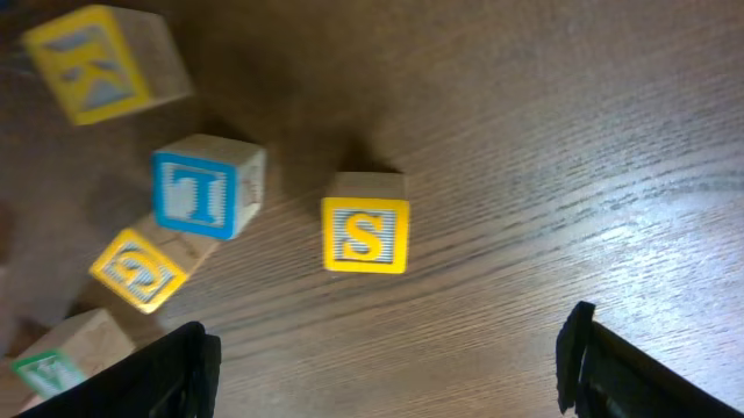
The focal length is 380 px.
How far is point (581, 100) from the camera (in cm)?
15.2
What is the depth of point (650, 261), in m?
0.17
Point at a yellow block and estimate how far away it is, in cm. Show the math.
Pixel: (365, 222)
Opposite edges: (323, 233), (407, 236)
Span in the image = √((407 - 323)² + (236 - 233)²) = 84 px
True span ≈ 3.1 cm
Distance = focal length · true span / span in the image = 380 · 3.1 / 84 = 14.0 cm
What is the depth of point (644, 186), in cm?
16.0
